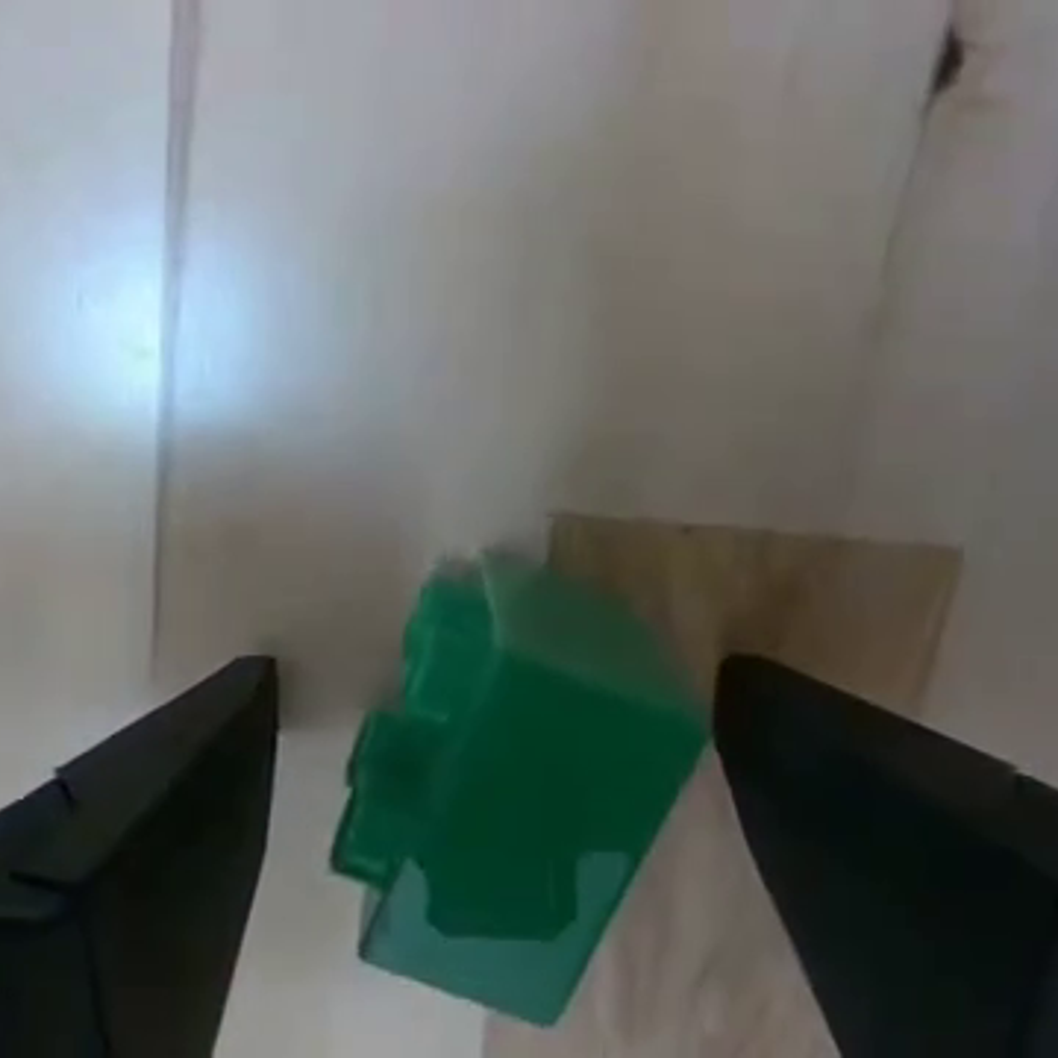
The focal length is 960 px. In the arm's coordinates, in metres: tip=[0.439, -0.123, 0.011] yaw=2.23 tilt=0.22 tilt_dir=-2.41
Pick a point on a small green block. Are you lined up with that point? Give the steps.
Small green block: at (515, 780)
Where the gripper would land: (497, 704)
Offset right in the image ≈ -0.001 m
Offset up in the image ≈ 0.001 m
Image right, in the arm's axes = (cos(yaw), sin(yaw)) = (cos(2.23), sin(2.23)) = (-0.612, 0.790)
Image up, in the arm's axes = (-sin(yaw), cos(yaw)) = (-0.790, -0.612)
Move = offset right × image right + offset up × image up = -0.001 × (-0.612, 0.790) + 0.001 × (-0.790, -0.612) = (0.000, -0.001) m
New position = tip + move = (0.439, -0.123) + (0.000, -0.001) = (0.439, -0.124) m
Distance to move = √(0.000² + (-0.001)²) = 0.001 m
Lined up (within 0.02 m)? 0.001 < 0.02, so yes
